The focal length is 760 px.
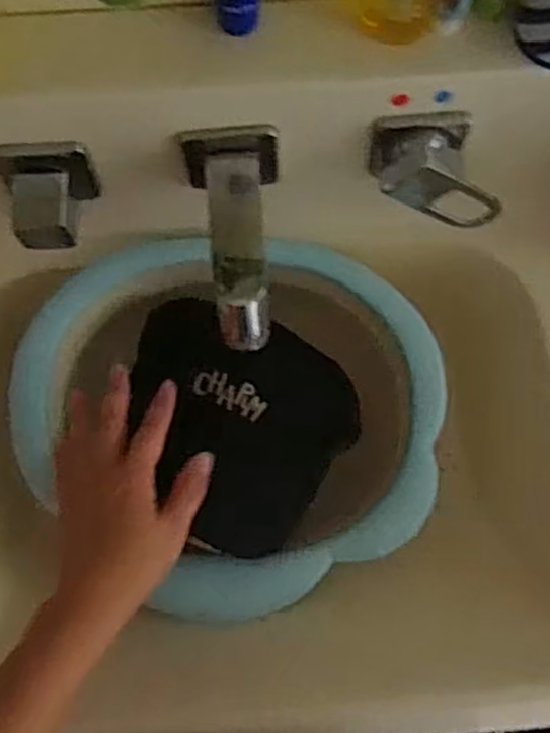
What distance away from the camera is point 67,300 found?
576mm

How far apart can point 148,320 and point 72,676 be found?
10.99 inches

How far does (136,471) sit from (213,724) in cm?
18.1

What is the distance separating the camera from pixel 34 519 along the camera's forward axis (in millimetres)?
591

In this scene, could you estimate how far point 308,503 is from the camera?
57.3 centimetres

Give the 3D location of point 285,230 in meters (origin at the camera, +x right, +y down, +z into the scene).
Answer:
(0.010, -0.130, 0.727)

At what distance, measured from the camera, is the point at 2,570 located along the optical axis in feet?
1.878

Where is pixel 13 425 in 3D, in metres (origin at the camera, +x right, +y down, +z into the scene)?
(-0.193, 0.044, 0.568)

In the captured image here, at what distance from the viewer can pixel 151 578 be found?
452 millimetres

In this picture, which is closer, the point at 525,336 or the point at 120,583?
the point at 120,583

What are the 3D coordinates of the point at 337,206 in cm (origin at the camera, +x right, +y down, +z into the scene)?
(5.9, -15.0, 70.8)

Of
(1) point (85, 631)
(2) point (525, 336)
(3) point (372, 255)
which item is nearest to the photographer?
(1) point (85, 631)

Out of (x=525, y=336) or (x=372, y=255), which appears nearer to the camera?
(x=525, y=336)

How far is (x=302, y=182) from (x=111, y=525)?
0.390 meters

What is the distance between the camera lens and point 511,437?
603 mm

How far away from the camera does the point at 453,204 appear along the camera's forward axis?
510 millimetres

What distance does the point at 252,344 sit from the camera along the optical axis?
1.561 ft

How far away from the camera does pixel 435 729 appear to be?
52.4cm

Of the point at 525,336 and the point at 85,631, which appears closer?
the point at 85,631

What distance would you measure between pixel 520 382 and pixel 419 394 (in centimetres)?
9.0

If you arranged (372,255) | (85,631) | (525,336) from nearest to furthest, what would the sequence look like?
(85,631) < (525,336) < (372,255)
